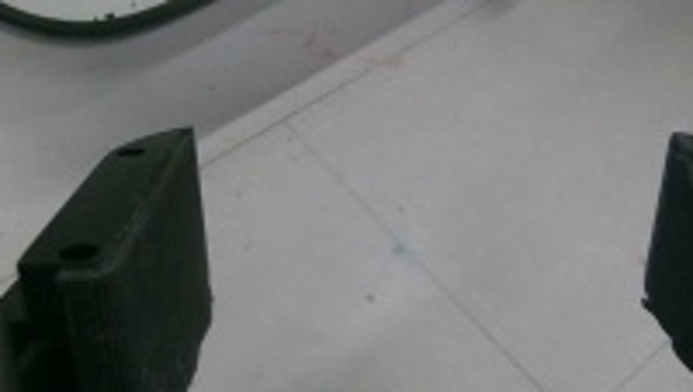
> Can you estimate how far point column 639, row 352 is from point column 327, row 348 in centimeters? Round it. Return JSON.
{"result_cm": 6}
> I'd like to know which is nearer the camera: point column 95, row 157 or point column 327, row 348. Return JSON.
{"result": "point column 327, row 348"}
> Point column 639, row 352 vs point column 12, row 95, which is nearer the lens? Return JSON.
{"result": "point column 639, row 352"}
> Compute the depth of point column 337, row 209 in camera coordinates. Use centimeters. Round it. Return JSON.
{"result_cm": 16}
> Would you say point column 493, row 282 lies more than 31cm from where the camera is? Return JSON.
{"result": false}
